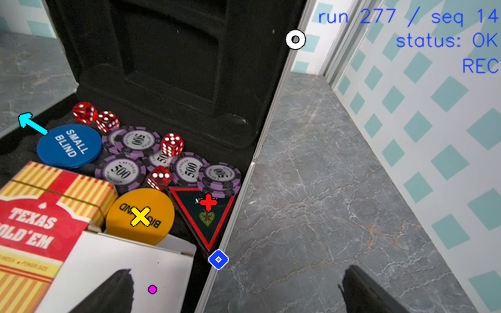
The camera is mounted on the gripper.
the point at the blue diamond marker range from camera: 156 mm
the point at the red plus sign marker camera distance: 183 mm
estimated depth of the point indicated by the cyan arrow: 223 mm
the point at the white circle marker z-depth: 148 mm
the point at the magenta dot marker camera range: 123 mm
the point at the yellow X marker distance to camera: 163 mm
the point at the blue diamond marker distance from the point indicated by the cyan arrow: 261 mm
